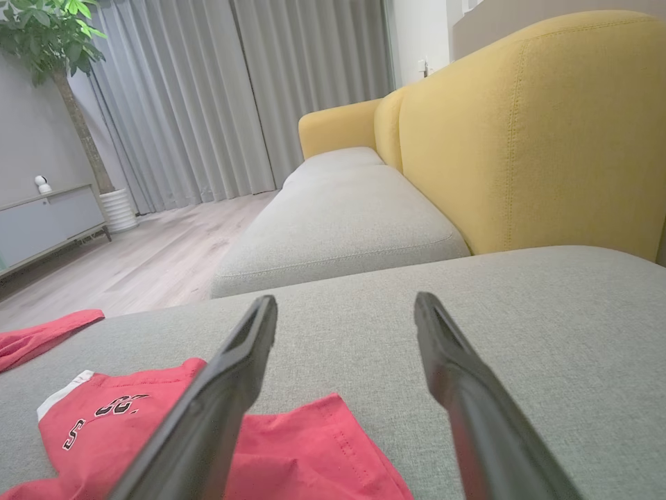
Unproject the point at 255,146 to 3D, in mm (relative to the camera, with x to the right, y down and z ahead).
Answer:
(-835, -1115, 3811)

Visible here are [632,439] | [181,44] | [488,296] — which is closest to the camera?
[632,439]

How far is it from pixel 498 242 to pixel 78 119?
12.257 ft

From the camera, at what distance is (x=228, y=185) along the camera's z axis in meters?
3.937

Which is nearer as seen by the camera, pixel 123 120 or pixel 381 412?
pixel 381 412

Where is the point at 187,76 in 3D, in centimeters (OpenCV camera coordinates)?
(-146.3, -174.0, 358.5)

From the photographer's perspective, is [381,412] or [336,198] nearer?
[381,412]

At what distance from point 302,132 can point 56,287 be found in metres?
2.044

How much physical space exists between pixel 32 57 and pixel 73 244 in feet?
4.957

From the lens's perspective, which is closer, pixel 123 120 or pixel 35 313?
pixel 35 313

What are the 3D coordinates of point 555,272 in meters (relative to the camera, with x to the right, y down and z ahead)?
(0.268, 0.027, 0.402)

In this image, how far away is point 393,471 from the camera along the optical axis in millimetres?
198

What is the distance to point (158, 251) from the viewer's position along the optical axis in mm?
2356

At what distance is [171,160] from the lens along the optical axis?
3867 mm

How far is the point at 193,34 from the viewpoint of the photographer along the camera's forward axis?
346.3cm

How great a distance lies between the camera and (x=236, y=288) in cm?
70.6

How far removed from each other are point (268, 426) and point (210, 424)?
0.620 ft

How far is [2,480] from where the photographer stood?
24.7 cm

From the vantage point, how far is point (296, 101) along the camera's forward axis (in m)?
3.667

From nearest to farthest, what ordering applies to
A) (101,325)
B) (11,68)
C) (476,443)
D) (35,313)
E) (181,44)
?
(476,443) → (101,325) → (35,313) → (11,68) → (181,44)

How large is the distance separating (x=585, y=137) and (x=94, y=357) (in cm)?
74.9

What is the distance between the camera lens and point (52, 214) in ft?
7.955

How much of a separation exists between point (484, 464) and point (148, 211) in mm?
4583
